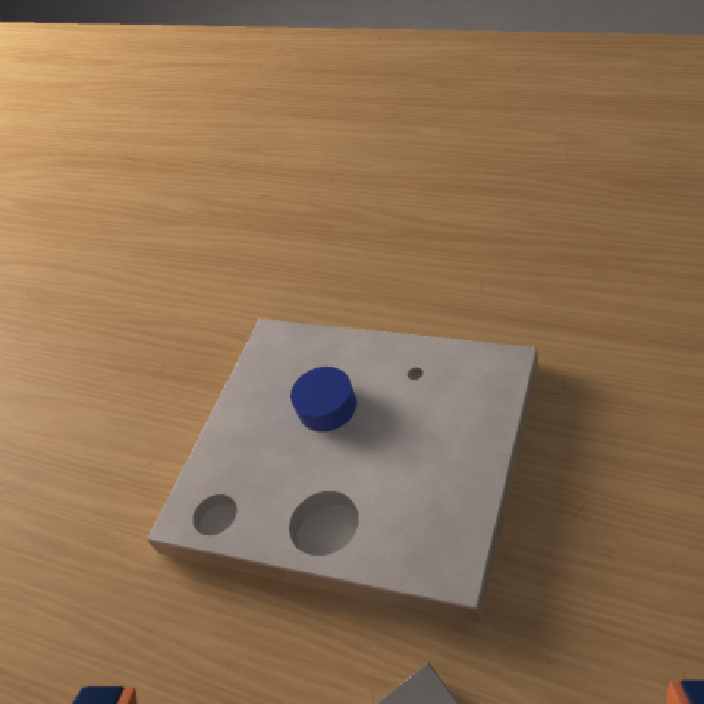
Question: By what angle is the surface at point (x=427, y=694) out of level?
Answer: 0 degrees

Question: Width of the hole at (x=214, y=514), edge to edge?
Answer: 1.8 cm

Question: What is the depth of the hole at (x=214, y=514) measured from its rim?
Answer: 0.8 cm

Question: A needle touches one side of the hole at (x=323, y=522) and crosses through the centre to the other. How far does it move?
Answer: 2.7 cm

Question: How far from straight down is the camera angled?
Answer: 42 degrees

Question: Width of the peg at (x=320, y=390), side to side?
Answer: 2.6 cm

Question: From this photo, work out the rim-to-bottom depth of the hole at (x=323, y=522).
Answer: 1.1 cm

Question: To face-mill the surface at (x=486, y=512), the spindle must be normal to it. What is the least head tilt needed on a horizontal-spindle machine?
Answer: 90 degrees

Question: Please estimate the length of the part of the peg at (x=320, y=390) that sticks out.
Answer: 1.1 cm

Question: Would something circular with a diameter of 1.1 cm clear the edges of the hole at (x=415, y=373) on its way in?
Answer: no

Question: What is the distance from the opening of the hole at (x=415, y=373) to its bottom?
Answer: 0.5 cm

